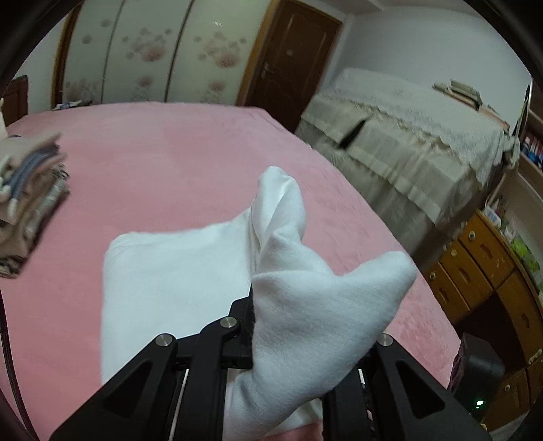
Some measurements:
**Question:** Point (181, 123) is it farther from camera than point (303, 53)?
**Answer:** Nope

**Question:** Along the viewing direction, how far away is point (412, 229)? Answer in cm.
**Answer:** 85.7 centimetres

**Question:** For point (261, 100) and point (154, 324), whose distance to the camera is larger?
**Answer:** Point (261, 100)

**Question:** I'm wondering how far point (412, 229) is from point (181, 123). Answer in cm.
**Answer:** 115.8 centimetres

**Question:** Which sits in front relative to the camera, point (239, 150) or point (135, 194)?
**Answer:** Point (135, 194)

**Question:** Let me check the distance from point (135, 194) to point (303, 53). Answer in cm.
**Answer:** 284.6 centimetres

